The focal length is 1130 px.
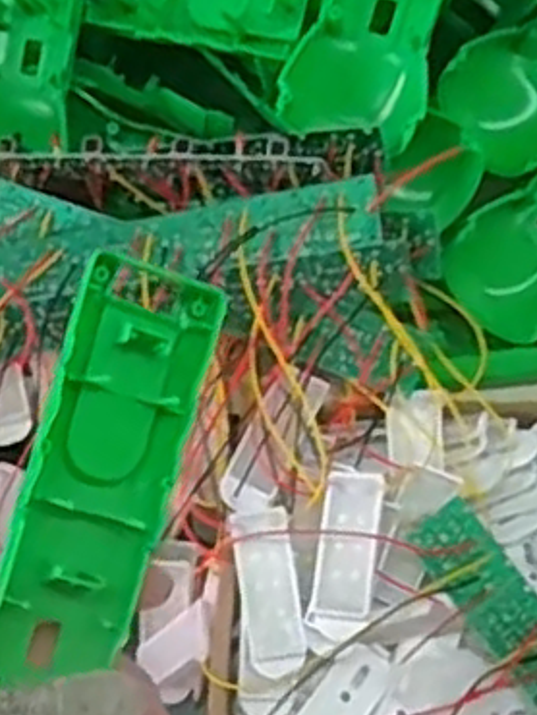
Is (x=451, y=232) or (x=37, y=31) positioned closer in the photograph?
(x=451, y=232)

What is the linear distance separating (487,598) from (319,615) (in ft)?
0.195

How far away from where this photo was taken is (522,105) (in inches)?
16.76

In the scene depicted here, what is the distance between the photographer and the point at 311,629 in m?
0.380

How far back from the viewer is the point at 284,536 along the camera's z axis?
1.288 feet

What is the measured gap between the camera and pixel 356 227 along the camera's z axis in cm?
38.9

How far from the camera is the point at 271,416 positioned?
1.346 feet

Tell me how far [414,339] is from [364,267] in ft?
0.115

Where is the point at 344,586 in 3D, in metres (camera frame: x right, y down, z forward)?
(0.026, 0.078, 0.381)

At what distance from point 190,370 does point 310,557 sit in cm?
9.8

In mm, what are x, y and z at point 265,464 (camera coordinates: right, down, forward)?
(-1, 39, 403)

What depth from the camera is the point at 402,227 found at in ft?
1.291

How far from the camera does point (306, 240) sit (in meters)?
0.392

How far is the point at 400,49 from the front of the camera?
1.343 feet

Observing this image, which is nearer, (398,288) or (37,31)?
(398,288)

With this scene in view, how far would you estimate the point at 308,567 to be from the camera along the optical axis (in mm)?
391

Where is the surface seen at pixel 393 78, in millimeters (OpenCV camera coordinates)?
(44, -98, 411)

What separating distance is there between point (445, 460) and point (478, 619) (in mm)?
59

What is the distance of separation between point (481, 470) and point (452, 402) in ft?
0.088

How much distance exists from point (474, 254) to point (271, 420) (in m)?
0.104
